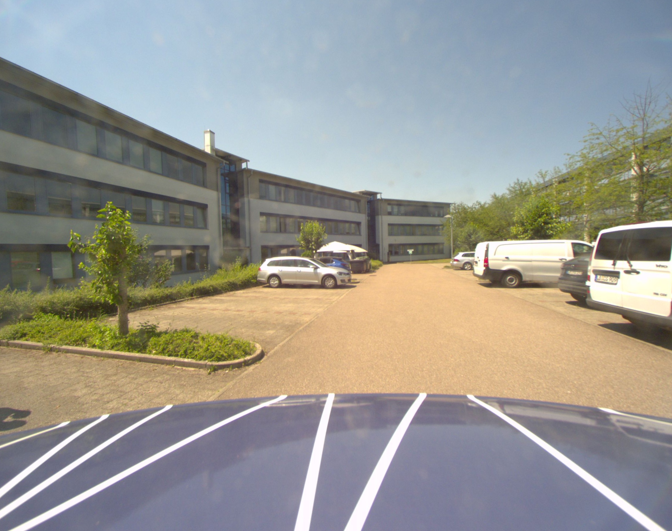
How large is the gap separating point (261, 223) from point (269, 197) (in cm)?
278

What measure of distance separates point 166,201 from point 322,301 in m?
14.0

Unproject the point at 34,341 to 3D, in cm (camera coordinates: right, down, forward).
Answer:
(-520, 131, 461)

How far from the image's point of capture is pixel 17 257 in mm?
10791

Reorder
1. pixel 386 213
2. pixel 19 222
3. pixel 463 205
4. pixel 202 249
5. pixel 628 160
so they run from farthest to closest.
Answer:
1. pixel 386 213
2. pixel 463 205
3. pixel 202 249
4. pixel 628 160
5. pixel 19 222

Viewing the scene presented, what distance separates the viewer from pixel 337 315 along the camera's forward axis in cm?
754

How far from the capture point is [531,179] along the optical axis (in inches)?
1061

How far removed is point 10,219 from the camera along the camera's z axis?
34.4ft

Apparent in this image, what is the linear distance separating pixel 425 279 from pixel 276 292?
879 centimetres

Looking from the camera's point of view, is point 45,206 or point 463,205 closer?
point 45,206

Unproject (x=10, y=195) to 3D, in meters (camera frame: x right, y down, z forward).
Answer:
(-13.17, -2.84, 10.67)

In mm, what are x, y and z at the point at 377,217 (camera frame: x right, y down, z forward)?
(6489, -7487, 42513)

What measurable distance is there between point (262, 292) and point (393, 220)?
113ft

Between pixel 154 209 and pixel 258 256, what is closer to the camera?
pixel 154 209

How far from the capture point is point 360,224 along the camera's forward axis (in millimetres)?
39314

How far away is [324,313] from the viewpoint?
784cm

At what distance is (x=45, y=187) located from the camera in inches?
457

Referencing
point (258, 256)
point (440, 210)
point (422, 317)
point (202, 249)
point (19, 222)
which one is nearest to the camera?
point (422, 317)

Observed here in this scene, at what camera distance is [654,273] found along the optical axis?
396 cm

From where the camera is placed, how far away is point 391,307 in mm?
8398

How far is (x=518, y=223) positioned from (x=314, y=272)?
1013 cm

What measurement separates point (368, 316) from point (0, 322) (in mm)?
7591

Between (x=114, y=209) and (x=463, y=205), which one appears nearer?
(x=114, y=209)
